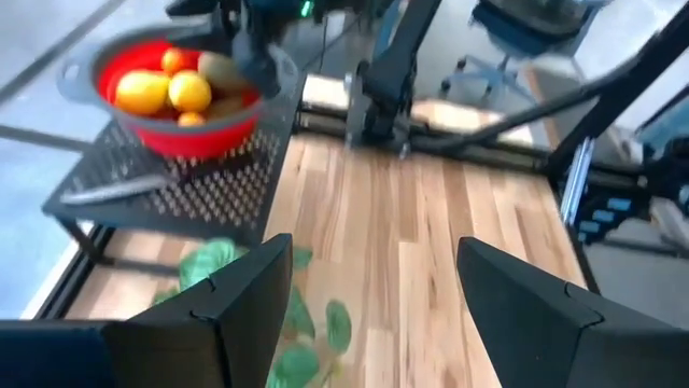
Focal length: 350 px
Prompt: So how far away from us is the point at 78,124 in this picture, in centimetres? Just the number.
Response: 165.8

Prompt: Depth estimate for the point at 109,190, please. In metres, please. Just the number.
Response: 0.360

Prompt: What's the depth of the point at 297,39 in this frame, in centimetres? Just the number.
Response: 218.6

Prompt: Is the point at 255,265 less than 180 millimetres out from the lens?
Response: Yes.

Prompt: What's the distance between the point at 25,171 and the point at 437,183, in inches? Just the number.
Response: 67.8

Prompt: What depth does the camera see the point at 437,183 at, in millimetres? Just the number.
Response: 647

